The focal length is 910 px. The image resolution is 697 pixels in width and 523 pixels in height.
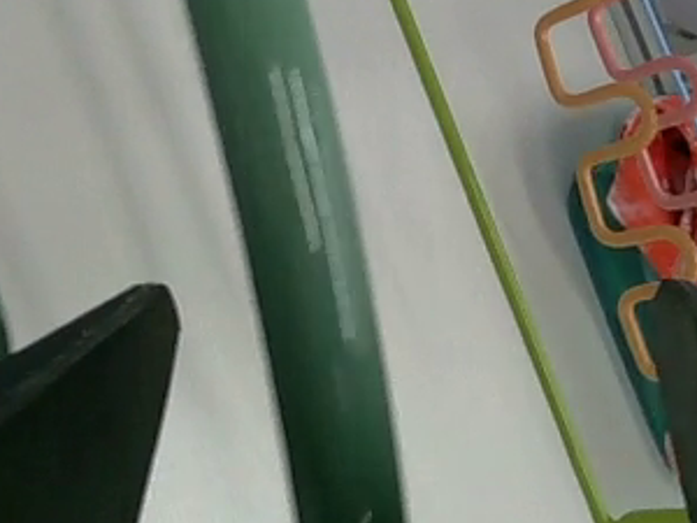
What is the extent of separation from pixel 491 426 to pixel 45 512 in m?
0.587

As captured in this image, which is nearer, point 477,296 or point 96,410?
point 96,410

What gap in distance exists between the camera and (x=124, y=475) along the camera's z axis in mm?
131

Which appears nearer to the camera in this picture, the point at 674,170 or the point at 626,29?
the point at 674,170

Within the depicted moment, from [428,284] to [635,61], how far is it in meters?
0.416

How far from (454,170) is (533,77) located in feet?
0.528

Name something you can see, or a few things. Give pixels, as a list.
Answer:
- thin teal plastic hanger (266,96)

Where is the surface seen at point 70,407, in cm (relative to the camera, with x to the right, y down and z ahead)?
(-3.3, 1.7, 11.2)

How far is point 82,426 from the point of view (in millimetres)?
115

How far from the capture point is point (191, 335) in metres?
0.539

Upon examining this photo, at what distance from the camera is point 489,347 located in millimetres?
687

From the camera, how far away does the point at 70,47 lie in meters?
0.537

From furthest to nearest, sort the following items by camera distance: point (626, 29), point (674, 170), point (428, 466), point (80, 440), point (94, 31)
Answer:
point (626, 29) → point (674, 170) → point (428, 466) → point (94, 31) → point (80, 440)

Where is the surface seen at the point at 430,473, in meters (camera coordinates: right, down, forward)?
(0.057, 0.142, 0.624)

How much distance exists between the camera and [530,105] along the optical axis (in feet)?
2.615

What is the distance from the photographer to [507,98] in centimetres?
77.8

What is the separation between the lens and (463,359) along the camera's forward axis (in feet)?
2.194

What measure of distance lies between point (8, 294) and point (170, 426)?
0.114m
